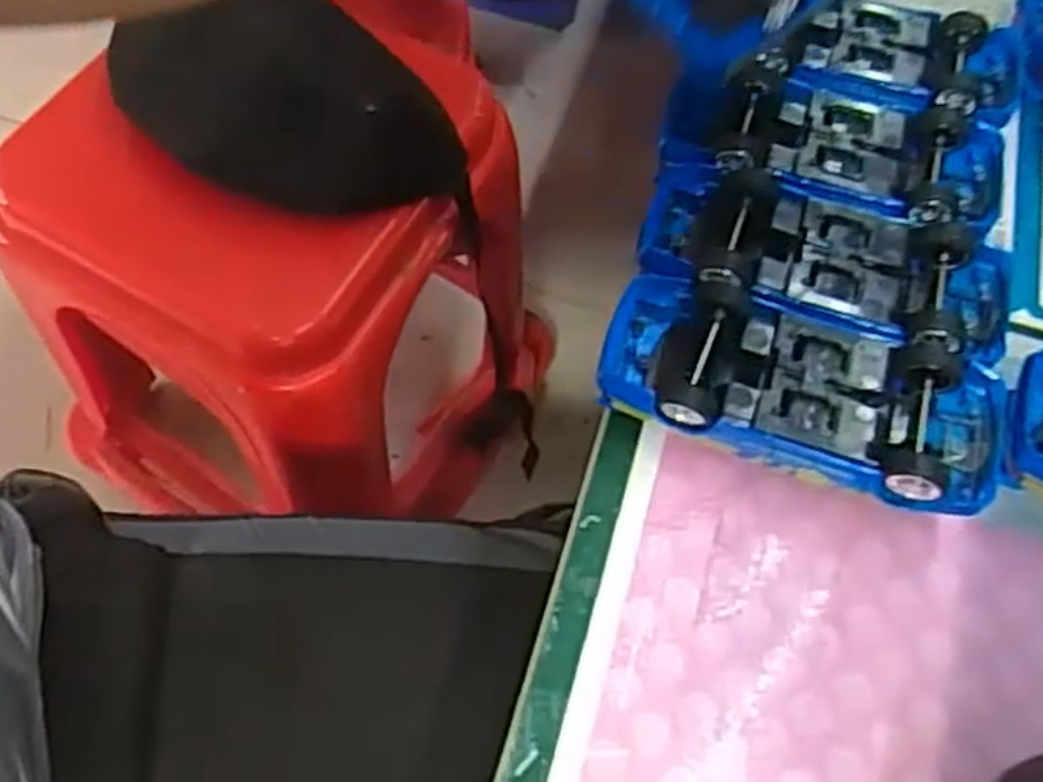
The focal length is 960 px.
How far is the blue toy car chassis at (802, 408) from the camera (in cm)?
34.2
